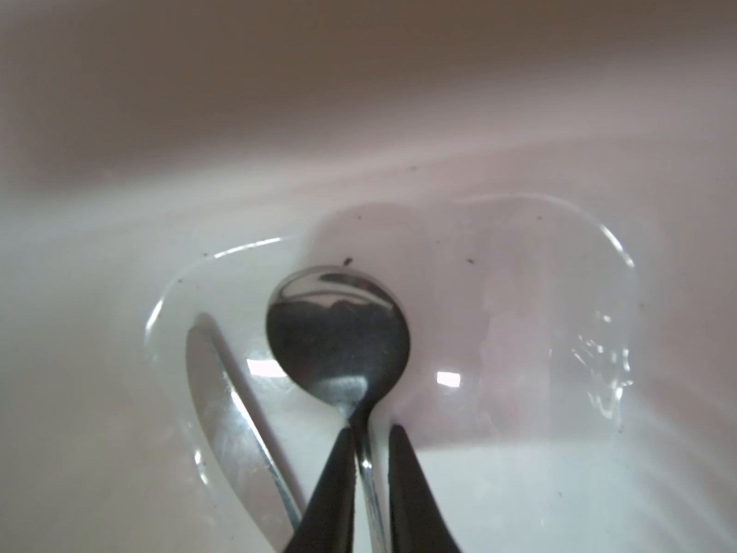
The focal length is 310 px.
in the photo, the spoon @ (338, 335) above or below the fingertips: above
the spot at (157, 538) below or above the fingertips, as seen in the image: below
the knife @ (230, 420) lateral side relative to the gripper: left
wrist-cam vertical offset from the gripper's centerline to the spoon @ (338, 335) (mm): up 37
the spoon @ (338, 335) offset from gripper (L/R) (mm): left 8
